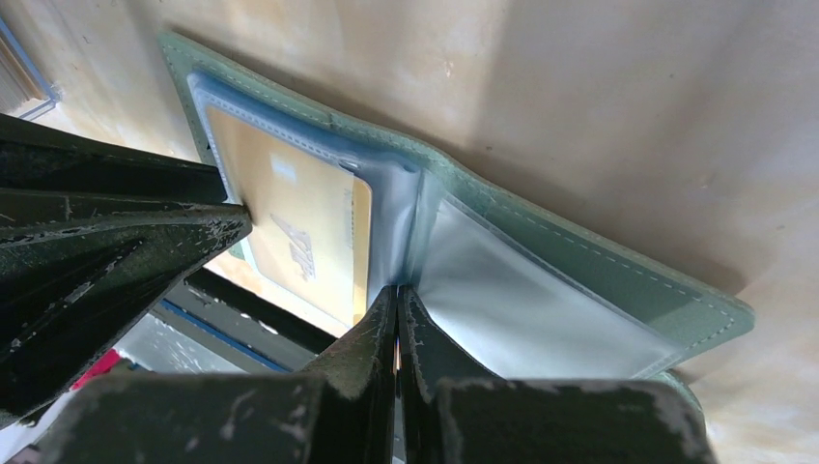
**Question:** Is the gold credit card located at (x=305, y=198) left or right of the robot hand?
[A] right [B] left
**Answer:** B

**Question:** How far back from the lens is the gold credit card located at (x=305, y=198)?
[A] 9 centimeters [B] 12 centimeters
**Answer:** B

